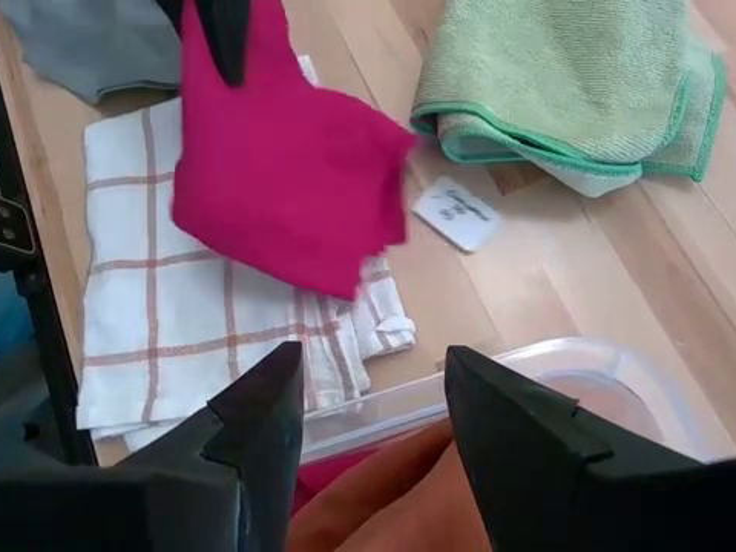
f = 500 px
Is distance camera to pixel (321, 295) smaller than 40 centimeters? Yes.
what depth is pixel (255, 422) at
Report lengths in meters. About 0.068 meters.
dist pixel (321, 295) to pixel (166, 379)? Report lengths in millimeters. About 115 millimeters.
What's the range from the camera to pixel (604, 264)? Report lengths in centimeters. About 31.7 centimeters.
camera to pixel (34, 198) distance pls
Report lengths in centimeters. About 36.9 centimeters.
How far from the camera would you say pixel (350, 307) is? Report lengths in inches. About 12.1 inches.
